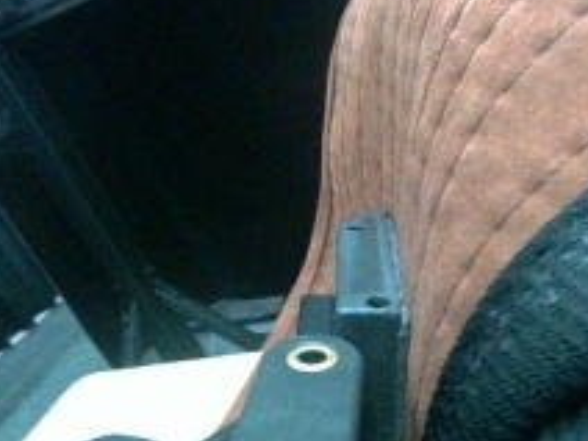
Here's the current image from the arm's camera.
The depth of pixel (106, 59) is 147.2 cm.
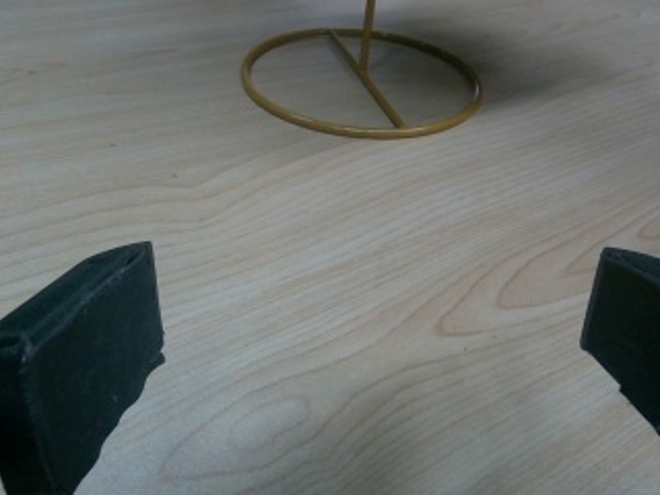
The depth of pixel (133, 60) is 30.4 cm.
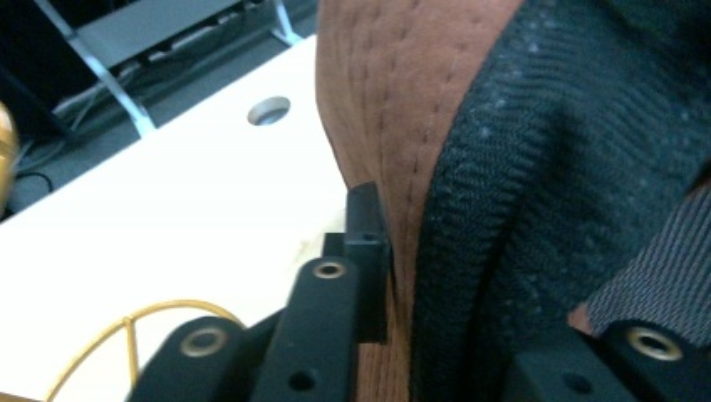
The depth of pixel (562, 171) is 5.5 cm.
